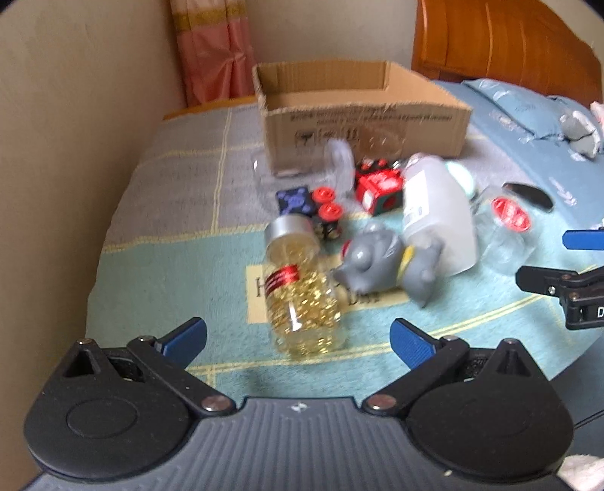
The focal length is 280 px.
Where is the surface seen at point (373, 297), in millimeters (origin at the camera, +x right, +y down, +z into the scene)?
(55, 32, 201)

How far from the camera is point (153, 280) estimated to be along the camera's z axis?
0.21 metres

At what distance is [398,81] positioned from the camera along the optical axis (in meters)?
0.40

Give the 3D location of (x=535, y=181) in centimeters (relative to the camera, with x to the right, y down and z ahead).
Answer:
(59.3, -18.2, 50.0)

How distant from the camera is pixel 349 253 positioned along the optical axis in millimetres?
192

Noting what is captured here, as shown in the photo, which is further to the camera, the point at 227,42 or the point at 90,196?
the point at 227,42

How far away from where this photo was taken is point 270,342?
182mm

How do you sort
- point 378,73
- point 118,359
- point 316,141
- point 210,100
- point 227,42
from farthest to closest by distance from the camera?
1. point 210,100
2. point 227,42
3. point 378,73
4. point 316,141
5. point 118,359

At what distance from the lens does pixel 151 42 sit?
47.0 centimetres

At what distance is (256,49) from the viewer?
898mm

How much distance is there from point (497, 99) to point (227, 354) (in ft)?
3.86

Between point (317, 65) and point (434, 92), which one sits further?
point (317, 65)

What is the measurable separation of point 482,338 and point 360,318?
98 mm

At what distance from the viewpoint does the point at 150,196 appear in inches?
11.06

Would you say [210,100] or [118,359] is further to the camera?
[210,100]

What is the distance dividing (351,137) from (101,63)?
418 mm

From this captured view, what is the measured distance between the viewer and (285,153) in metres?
0.27

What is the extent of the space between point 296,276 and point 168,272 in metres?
0.12

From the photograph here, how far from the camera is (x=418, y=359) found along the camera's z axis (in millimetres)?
104

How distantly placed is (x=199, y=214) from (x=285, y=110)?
0.13 m

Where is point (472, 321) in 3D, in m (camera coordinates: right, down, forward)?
(0.133, 0.052, 0.182)

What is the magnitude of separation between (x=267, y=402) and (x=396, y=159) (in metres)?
0.31

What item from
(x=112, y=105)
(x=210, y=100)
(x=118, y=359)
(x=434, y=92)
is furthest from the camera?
(x=210, y=100)
